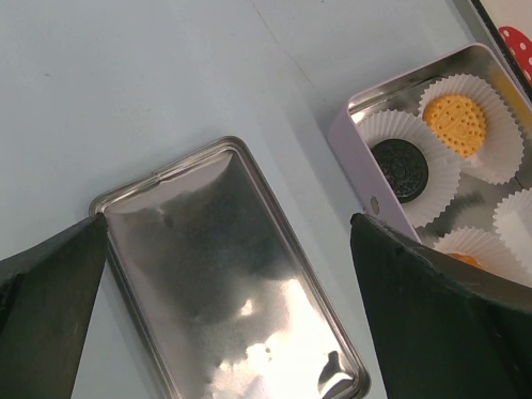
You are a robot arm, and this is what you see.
Of two statements, 'the black cookie at 403,163 is left of the centre' and 'the black cookie at 403,163 is right of the centre', which is false, the first or the second? Answer: The first.
Someone directly behind the camera, looking where it looks, wants to face the orange cookie at 455,117. Should they turn right or left? Answer: Right.
Going to the orange cookie at 455,117 and then back again, does the gripper move rightward first, in the camera's view? Answer: Yes.
If the camera pans steadily, which direction, right or left, makes the black cookie at 403,163 drop out of view soonest? Answer: Left.
